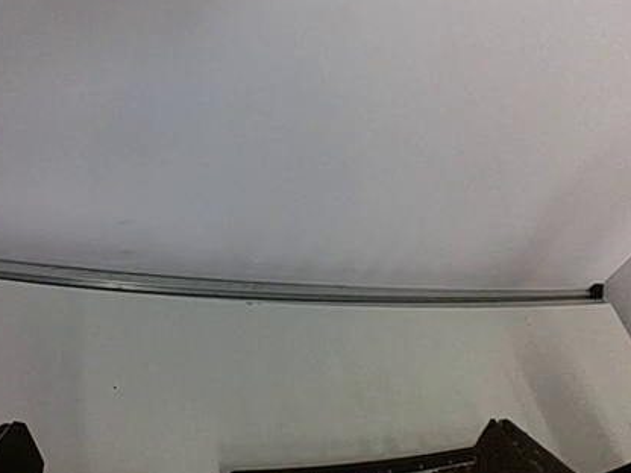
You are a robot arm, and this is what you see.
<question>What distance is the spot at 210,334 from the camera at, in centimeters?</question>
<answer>41</answer>
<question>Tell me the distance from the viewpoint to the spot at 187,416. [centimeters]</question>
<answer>35</answer>
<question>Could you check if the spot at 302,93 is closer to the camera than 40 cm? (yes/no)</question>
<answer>Yes</answer>
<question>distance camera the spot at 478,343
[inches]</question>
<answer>22</answer>
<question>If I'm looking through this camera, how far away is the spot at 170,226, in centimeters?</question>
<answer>40</answer>
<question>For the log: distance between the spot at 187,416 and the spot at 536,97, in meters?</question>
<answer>0.38</answer>
